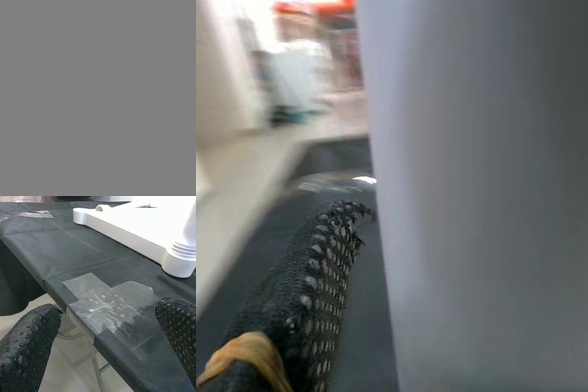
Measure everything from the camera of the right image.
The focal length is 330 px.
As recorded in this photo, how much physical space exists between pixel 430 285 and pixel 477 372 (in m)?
0.019

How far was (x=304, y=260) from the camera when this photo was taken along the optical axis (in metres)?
0.070

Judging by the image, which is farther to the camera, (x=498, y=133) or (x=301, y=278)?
(x=301, y=278)

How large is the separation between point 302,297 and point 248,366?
1.6 cm

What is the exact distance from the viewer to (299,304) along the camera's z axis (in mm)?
65

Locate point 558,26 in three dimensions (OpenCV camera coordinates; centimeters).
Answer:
(2.0, -2.0, 3.8)

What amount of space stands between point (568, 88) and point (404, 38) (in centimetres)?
2.2

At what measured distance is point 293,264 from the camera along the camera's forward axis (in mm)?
70

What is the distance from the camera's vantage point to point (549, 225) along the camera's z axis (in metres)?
0.048

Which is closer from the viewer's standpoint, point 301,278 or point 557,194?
point 557,194

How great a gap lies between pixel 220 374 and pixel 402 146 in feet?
0.178

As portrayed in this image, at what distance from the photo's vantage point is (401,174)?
5.4 cm

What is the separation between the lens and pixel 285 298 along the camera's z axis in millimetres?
65

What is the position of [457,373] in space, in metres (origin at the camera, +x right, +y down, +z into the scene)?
(0.013, 0.033, 0.063)

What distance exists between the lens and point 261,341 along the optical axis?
6.7cm

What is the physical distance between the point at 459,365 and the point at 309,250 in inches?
1.48

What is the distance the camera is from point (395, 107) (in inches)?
1.93

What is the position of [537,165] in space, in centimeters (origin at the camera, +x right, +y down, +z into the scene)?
(2.0, -0.4, 4.5)

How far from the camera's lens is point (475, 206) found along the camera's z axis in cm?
5.0
